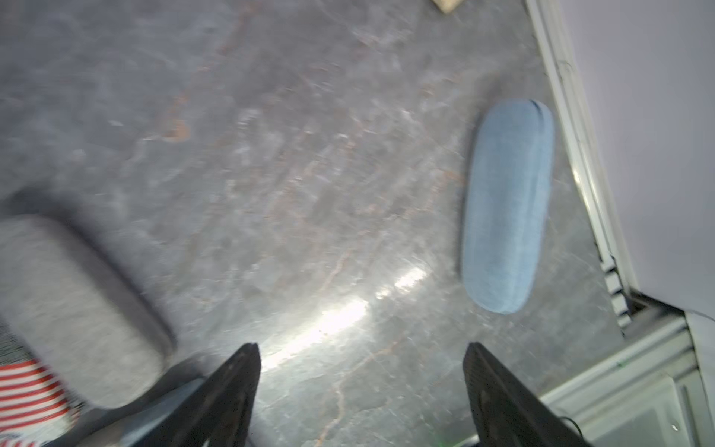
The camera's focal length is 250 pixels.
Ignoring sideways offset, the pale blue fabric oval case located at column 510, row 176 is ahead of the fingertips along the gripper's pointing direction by 12 cm.
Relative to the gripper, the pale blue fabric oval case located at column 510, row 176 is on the right.
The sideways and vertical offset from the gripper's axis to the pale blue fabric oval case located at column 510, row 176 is 11 cm to the right and 3 cm up.
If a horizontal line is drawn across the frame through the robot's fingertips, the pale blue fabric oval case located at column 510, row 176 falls above it.
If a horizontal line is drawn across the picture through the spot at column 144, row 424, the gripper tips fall above it.
